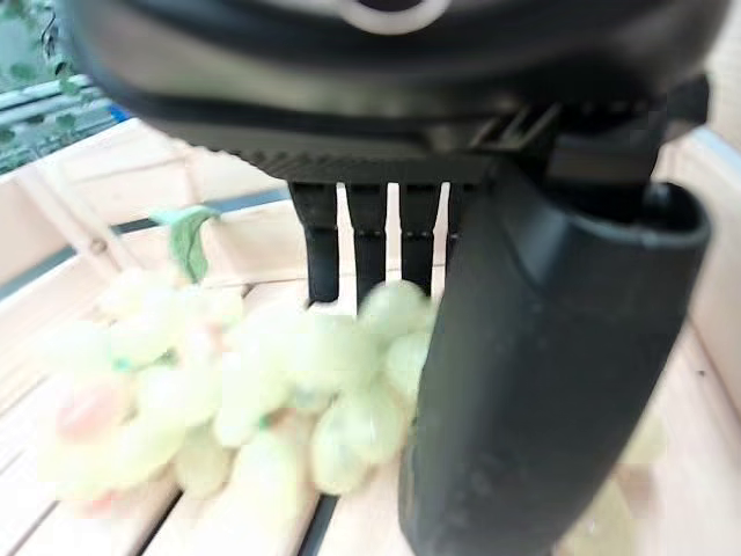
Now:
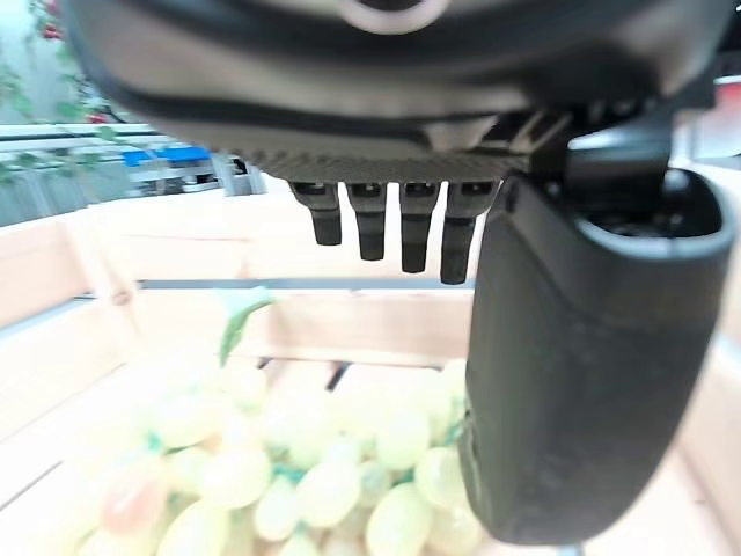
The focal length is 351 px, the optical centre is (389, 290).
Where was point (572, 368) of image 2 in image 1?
on the gripper
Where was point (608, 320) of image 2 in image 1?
on the gripper
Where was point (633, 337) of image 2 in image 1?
on the gripper
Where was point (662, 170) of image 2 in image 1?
on the gripper
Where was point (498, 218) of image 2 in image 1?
on the gripper
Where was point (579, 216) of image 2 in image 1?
on the gripper
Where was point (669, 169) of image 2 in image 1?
on the gripper
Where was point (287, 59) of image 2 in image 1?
on the gripper
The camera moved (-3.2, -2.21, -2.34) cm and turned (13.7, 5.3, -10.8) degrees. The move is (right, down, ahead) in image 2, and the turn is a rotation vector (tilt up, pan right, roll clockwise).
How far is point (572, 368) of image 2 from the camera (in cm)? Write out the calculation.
In image 1: it moves with the camera, so can't triangulate
Depth by eye ≈ 5.4 cm
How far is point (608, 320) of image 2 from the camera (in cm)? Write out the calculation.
In image 1: it moves with the camera, so can't triangulate
Depth by eye ≈ 4.9 cm
